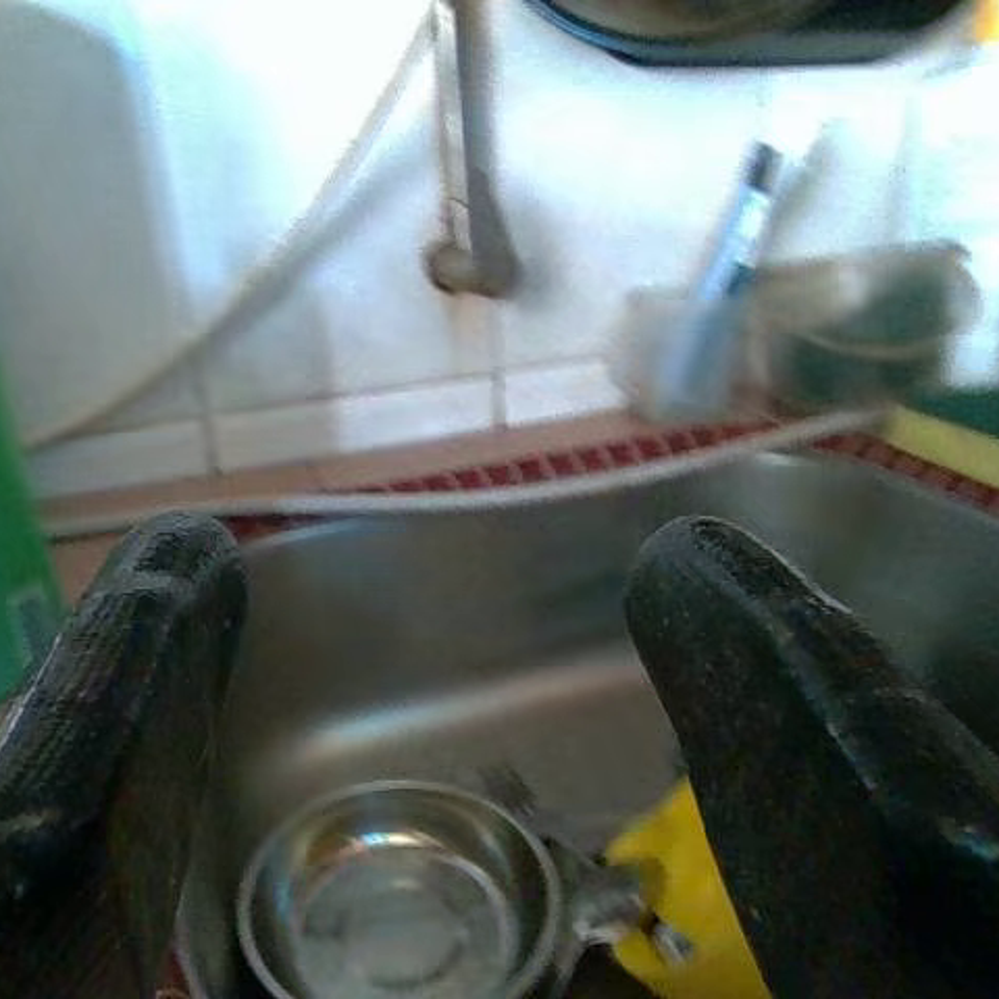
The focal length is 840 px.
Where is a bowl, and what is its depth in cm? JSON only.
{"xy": [402, 916], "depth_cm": 39.2}
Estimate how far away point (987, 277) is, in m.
0.505
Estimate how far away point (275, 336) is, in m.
0.494
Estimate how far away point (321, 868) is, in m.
0.410
